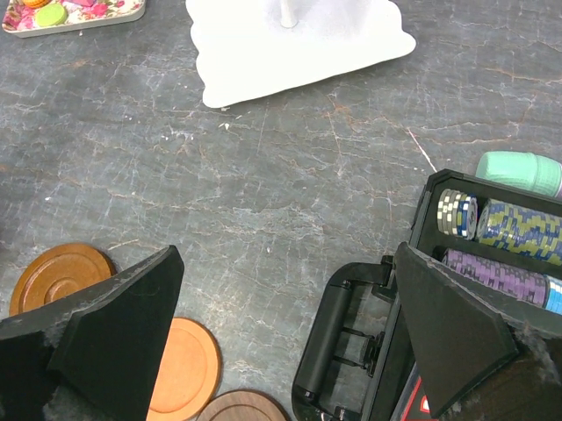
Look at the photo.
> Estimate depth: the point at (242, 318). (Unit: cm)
About 35.3 cm.
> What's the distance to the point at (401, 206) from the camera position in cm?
About 37.0 cm.
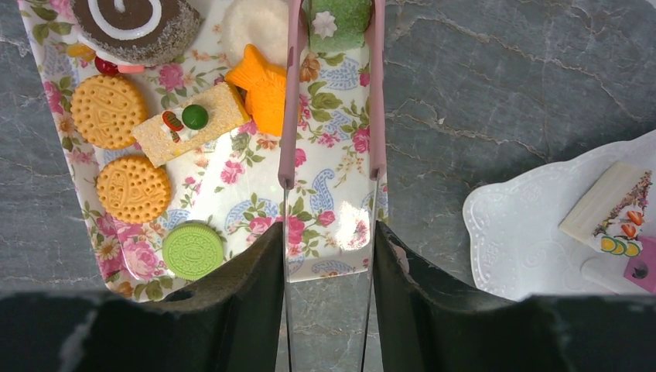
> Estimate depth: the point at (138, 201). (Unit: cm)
About 23.0 cm.
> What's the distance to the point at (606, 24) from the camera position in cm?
About 25.6 cm.
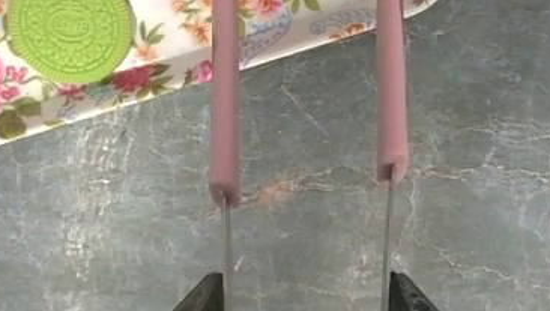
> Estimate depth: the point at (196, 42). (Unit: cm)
About 26.0 cm.
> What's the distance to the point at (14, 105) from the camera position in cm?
About 26.1 cm.
